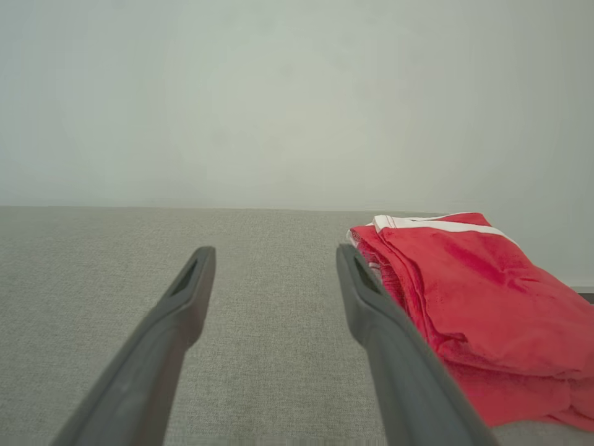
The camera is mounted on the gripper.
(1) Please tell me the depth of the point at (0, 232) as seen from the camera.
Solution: Its depth is about 379 mm.
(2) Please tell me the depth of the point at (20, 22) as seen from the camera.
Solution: Its depth is about 504 mm.
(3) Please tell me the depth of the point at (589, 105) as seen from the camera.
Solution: Its depth is about 565 mm.
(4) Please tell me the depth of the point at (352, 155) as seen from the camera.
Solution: Its depth is about 613 mm.
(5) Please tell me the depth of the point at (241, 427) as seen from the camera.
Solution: Its depth is about 190 mm.
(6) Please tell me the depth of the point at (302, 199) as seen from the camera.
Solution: Its depth is about 656 mm.
